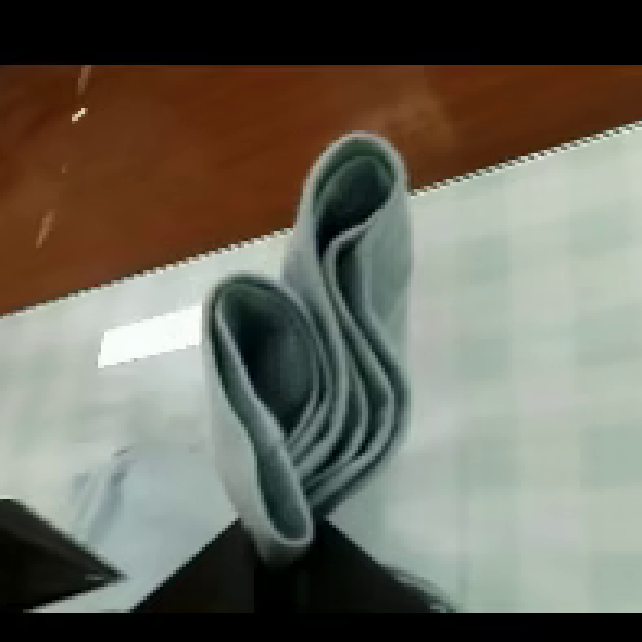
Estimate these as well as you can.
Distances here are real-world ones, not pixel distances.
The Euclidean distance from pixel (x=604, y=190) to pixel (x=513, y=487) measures 20.9cm.
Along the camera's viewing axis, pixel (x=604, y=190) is 51.7cm out.
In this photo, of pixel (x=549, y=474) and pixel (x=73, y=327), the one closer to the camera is pixel (x=549, y=474).
